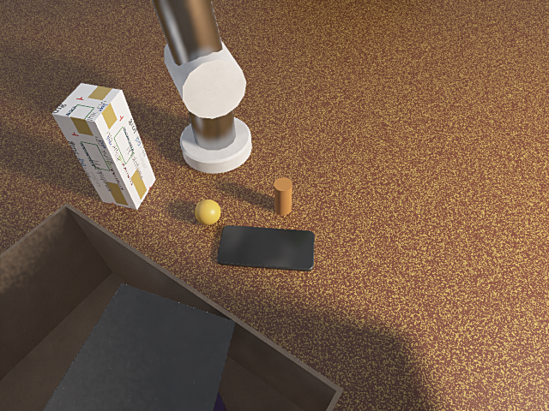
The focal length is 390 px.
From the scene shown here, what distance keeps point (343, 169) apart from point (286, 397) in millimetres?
413

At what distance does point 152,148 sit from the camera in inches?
30.64

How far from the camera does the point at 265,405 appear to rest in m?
0.490

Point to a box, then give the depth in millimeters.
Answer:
(106, 144), 563 millimeters

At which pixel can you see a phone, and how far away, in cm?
(267, 248), 62.3 cm

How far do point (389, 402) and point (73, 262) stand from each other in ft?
1.479

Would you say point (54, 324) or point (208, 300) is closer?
point (208, 300)

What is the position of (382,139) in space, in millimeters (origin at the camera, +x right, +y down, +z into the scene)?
(216, -131, 786)

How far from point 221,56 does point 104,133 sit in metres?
0.204

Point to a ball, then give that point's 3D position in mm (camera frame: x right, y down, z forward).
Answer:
(208, 211), at (-107, 10, 632)

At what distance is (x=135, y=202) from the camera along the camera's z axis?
67.5 cm

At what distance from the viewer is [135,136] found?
2.068ft

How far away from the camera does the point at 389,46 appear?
99.5 centimetres

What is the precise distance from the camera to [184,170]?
0.740 meters

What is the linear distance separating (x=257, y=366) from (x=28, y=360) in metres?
0.317

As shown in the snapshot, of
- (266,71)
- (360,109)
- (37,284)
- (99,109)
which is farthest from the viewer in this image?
(266,71)

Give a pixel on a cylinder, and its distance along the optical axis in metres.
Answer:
(283,196), 0.633 metres

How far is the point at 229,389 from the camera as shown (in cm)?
50.2

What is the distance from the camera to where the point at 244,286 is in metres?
0.593

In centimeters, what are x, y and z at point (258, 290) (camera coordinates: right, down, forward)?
(-2.4, 12.8, 58.8)
